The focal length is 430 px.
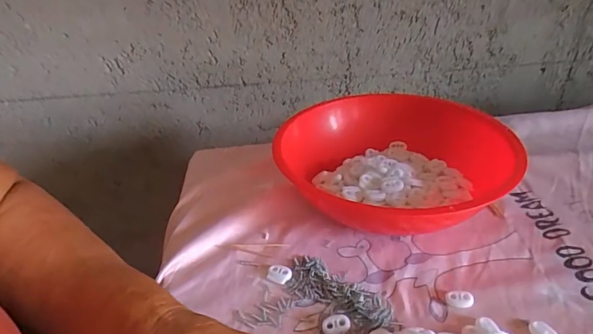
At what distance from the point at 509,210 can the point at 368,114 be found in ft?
0.629

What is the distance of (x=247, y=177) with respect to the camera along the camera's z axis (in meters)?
0.539

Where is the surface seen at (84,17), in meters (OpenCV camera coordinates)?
(-0.333, -0.236, 0.674)

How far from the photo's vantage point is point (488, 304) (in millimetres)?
360

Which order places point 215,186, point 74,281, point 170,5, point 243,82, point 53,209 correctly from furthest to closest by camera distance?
point 243,82
point 170,5
point 215,186
point 53,209
point 74,281

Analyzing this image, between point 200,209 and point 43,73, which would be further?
point 43,73

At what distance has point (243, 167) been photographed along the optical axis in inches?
22.01

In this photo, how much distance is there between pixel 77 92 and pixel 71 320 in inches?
23.01

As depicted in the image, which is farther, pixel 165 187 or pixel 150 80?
pixel 165 187

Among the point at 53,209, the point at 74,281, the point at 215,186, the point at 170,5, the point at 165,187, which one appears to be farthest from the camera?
the point at 165,187

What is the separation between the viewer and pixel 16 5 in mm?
656

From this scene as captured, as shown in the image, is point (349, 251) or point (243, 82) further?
point (243, 82)

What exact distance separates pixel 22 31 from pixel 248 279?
0.576m

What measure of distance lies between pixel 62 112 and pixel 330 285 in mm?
613

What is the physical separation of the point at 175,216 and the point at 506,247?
1.138 ft

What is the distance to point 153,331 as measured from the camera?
225mm

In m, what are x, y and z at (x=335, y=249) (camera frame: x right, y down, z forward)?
(0.039, 0.082, 0.425)

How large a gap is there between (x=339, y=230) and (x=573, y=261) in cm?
21.9

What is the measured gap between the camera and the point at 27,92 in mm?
729

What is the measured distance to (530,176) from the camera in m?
0.504

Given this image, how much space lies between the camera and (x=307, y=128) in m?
0.508

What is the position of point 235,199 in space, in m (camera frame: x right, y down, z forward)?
(-0.071, 0.038, 0.499)

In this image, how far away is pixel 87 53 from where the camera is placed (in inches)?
27.90
